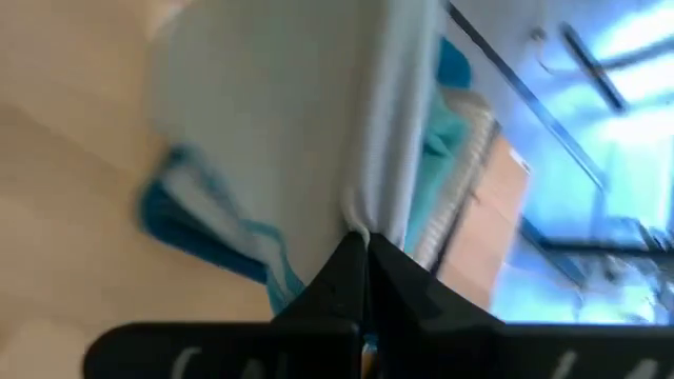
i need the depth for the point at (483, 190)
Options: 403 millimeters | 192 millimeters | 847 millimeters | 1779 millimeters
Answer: 403 millimeters
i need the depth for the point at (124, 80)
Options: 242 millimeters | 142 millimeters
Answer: 242 millimeters
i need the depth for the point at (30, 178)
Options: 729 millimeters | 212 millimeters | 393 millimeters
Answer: 212 millimeters
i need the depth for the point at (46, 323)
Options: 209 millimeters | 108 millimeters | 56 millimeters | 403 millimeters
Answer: 209 millimeters
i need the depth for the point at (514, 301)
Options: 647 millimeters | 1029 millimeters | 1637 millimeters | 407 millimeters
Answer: 1637 millimeters
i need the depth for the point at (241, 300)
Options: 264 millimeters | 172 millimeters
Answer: 264 millimeters
